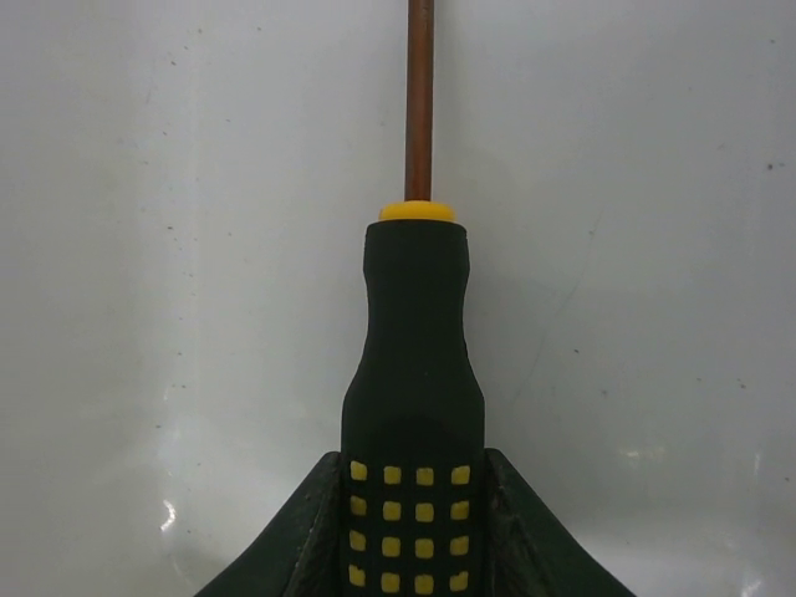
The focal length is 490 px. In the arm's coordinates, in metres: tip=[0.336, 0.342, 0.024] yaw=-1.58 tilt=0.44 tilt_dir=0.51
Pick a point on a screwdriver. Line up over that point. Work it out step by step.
Screwdriver: pixel (413, 374)
Spot straight below the gripper: (413, 477)
Offset right in the image ~ 0.004 m
Offset up in the image ~ 0.024 m
Image right, in the arm's axes = (cos(yaw), sin(yaw)) = (cos(-1.58), sin(-1.58)) = (-0.009, -1.000)
Image up, in the arm's axes = (-sin(yaw), cos(yaw)) = (1.000, -0.009)
Move = offset right * image right + offset up * image up = 0.004 * (-0.009, -1.000) + 0.024 * (1.000, -0.009) = (0.024, -0.004) m
New position = tip + move = (0.336, 0.342) + (0.024, -0.004) = (0.360, 0.338) m
Distance to move = sqrt(0.024**2 + (-0.004)**2) = 0.024 m
Lined up to begin with (within 0.02 m)? 0.024 >= 0.02, so no
